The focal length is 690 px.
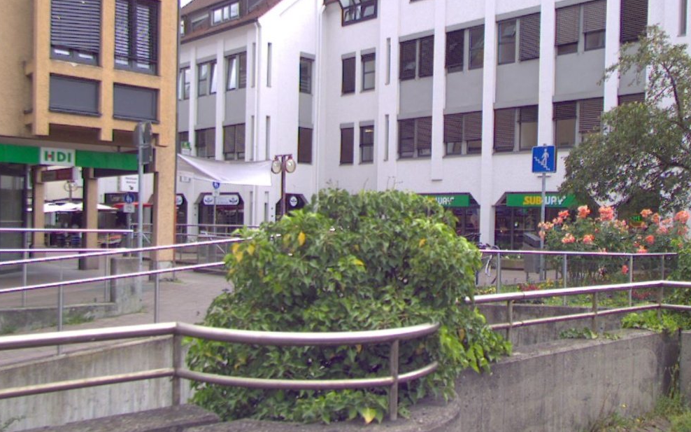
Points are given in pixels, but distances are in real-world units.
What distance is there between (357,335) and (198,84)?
26873 mm

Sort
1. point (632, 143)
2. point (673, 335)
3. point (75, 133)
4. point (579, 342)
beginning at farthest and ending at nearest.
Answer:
point (632, 143) → point (75, 133) → point (579, 342) → point (673, 335)

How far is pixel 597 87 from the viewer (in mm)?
24180

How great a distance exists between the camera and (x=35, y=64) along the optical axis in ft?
44.5

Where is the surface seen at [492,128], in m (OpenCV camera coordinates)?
(5.77, -3.28, 27.10)

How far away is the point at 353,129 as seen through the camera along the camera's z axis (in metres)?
33.7

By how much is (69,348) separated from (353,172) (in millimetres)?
24672

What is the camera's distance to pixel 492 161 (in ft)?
88.9

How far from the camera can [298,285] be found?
3.19 meters

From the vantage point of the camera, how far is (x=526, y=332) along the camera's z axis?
11.8m

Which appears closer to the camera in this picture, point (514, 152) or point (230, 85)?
point (514, 152)

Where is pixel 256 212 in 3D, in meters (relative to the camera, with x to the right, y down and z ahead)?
(-4.11, -0.16, 32.16)

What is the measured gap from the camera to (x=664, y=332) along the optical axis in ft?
17.5

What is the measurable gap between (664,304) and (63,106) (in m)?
11.8

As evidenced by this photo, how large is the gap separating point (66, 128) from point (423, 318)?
8484 millimetres

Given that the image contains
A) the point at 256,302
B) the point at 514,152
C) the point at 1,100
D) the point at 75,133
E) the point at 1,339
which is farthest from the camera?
the point at 514,152

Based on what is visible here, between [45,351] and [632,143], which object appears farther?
[632,143]

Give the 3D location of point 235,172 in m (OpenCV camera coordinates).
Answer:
(-4.09, -1.54, 25.95)

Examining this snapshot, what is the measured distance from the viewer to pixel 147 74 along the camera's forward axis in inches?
591

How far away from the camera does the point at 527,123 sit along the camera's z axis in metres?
26.9

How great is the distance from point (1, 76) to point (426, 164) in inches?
739

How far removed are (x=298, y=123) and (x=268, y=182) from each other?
311 inches

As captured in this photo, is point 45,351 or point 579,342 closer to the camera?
point 45,351
